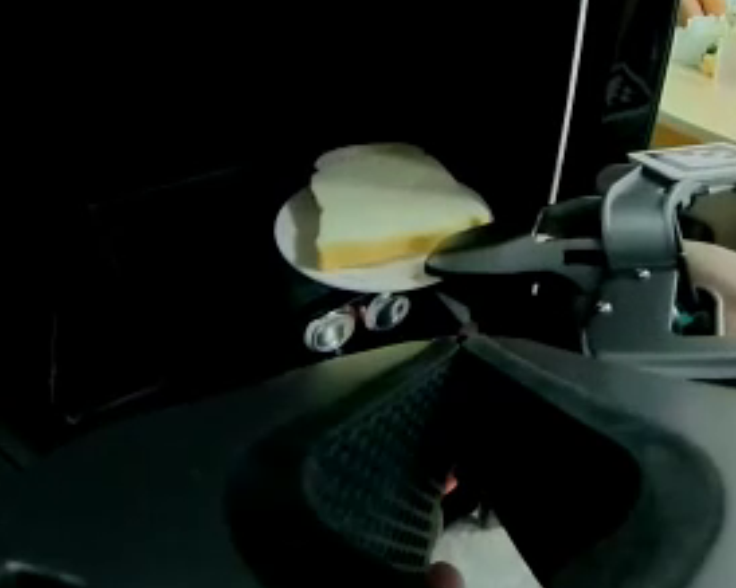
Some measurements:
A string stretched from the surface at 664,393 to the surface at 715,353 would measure 54 mm.
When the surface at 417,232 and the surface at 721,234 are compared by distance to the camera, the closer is the surface at 721,234.
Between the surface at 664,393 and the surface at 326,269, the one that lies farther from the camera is the surface at 326,269.
